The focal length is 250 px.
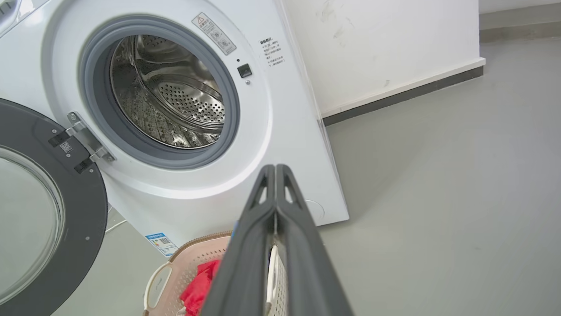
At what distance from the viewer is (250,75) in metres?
0.467

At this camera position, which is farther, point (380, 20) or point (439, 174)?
point (380, 20)

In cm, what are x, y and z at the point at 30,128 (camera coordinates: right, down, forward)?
(-49.5, -5.8, 45.2)

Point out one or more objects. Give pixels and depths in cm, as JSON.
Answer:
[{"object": "cream laundry basket", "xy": [164, 290], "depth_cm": 56.4}, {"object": "white washing machine", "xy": [193, 196], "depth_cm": 63.5}, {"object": "washing machine door", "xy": [15, 215], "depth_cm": 42.6}]

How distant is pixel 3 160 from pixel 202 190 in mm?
384

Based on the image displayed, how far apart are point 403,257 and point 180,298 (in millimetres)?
541

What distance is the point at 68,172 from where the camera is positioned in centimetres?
50.3

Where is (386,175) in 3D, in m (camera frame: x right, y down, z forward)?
(0.330, 0.054, 0.785)

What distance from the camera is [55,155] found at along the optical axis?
0.485 metres

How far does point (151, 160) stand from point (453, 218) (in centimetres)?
74.9

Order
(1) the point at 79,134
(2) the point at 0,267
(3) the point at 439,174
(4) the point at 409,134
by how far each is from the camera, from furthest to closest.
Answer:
(4) the point at 409,134 → (3) the point at 439,174 → (1) the point at 79,134 → (2) the point at 0,267

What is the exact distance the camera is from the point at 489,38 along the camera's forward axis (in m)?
1.208

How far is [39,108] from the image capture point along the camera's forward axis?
0.502 metres

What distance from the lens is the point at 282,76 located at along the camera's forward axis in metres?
0.449

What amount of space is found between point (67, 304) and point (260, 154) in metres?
0.955

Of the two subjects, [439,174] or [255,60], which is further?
[439,174]

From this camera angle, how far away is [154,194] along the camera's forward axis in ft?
2.086

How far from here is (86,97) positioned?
0.510m
